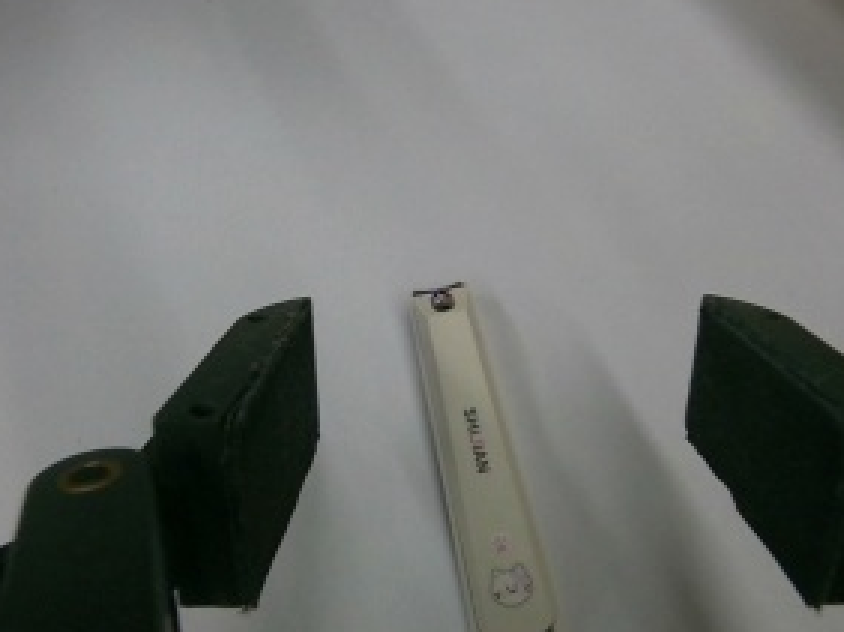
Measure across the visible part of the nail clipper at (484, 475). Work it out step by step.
Actual span ≈ 1.4 cm
Opposite edges: (442, 484), (518, 469)
Apparent span = √((518 - 442)² + (484 - 469)²) = 77 px
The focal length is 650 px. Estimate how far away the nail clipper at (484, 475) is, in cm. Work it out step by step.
Distance = focal length × actual span / apparent span = 650 × 1.4 / 77 = 11.8 cm
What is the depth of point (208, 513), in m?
0.07
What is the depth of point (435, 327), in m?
0.12
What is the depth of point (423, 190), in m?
0.15
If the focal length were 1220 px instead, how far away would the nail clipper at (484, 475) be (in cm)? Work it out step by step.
Distance = focal length × actual span / apparent span = 1220 × 1.4 / 77 = 22.2 cm
